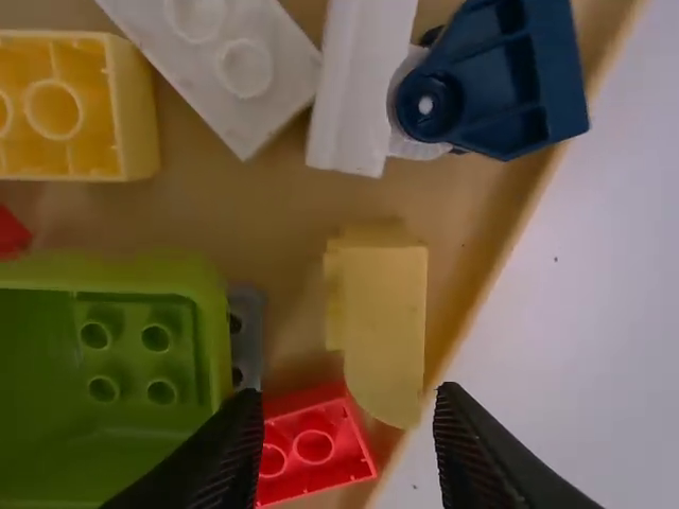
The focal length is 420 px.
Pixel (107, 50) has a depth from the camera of 8.9 centimeters.
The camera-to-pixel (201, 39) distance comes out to 9.7 centimeters.
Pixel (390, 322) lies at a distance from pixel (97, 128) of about 8.2 centimeters.
